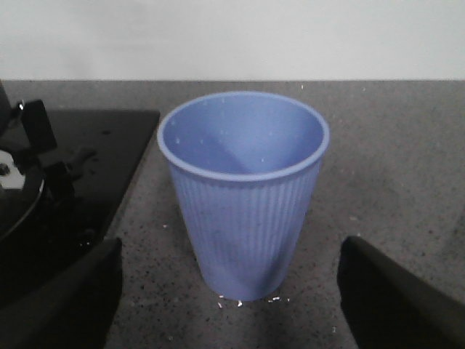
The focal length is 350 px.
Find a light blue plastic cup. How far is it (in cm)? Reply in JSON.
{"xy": [244, 152], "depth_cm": 21.6}
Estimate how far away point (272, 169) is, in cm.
21.7
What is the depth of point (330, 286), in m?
0.219
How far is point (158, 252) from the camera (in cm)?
24.3
